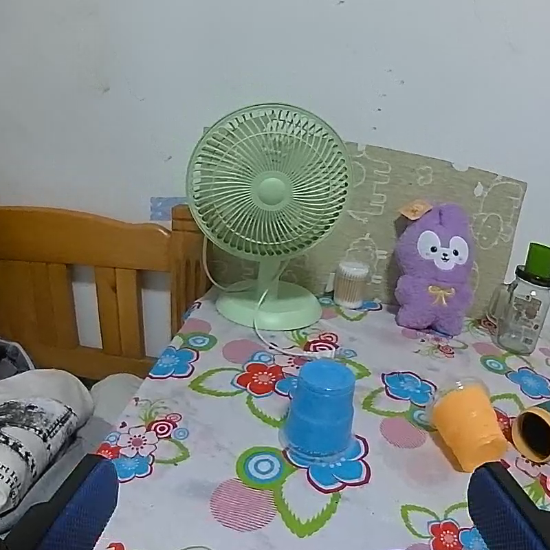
- For which would a laser rangefinder at the camera measure a longer light flight time: the orange cup at [469, 427] or the small cotton-swab jar at [349, 283]?
= the small cotton-swab jar
- If the purple plush toy at [438, 269] were moved slightly rightward in the frame, would it get farther from the small cotton-swab jar at [349, 283] in the image?
= yes
- Numbering them 1 and 2 from the right in this photo, which gets number 1, the small cotton-swab jar at [349, 283] or the purple plush toy at [438, 269]?
= the purple plush toy
- To lose sight of the orange cup at [469, 427] as quickly as possible by panning, which way should the camera go, right or left?
= left
- Moving straight at a fixed speed, which of the green lid at [542, 259] or the blue cup at [318, 410] would take the camera fewer seconds to touch?
= the blue cup
- To shift a digital zoom from framing the blue cup at [318, 410] to framing the orange cup at [469, 427], which horizontal direction must the view pan in the image, left or right?
= right
